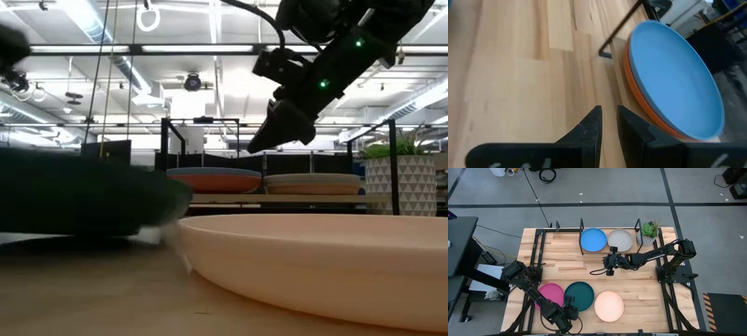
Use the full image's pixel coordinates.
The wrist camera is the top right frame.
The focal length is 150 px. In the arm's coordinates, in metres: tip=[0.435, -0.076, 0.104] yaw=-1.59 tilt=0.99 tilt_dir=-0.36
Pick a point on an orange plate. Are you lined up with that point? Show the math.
Orange plate: pixel (644, 107)
Going straight down, the gripper lands at: (565, 139)
Error right in the picture ≈ 0.072 m
Error up in the picture ≈ 0.031 m
Picture right, in the arm's axes = (cos(yaw), sin(yaw)) = (cos(-1.59), sin(-1.59)) = (-0.019, -1.000)
Picture up, in the arm's axes = (-sin(yaw), cos(yaw)) = (1.000, -0.019)
Move = error right × picture right + error up × picture up = 0.072 × (-0.019, -1.000) + 0.031 × (1.000, -0.019) = (0.030, -0.073) m
New position = tip + move = (0.435, -0.076) + (0.030, -0.073) = (0.465, -0.149) m
Distance to move = √(0.030² + (-0.073)²) = 0.079 m
Lined up (within 0.02 m)? 0.079 ≥ 0.02, so no
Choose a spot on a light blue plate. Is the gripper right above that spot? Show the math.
Light blue plate: pixel (672, 79)
Going straight down, the gripper lands at: (565, 139)
Error right in the picture ≈ 0.159 m
Error up in the picture ≈ 0.102 m
Picture right, in the arm's axes = (cos(yaw), sin(yaw)) = (cos(-1.59), sin(-1.59)) = (-0.019, -1.000)
Picture up, in the arm's axes = (-sin(yaw), cos(yaw)) = (1.000, -0.019)
Move = error right × picture right + error up × picture up = 0.159 × (-0.019, -1.000) + 0.102 × (1.000, -0.019) = (0.099, -0.161) m
New position = tip + move = (0.435, -0.076) + (0.099, -0.161) = (0.534, -0.237) m
Distance to move = √(0.099² + (-0.161)²) = 0.189 m
Lined up (within 0.02 m)? 0.189 ≥ 0.02, so no
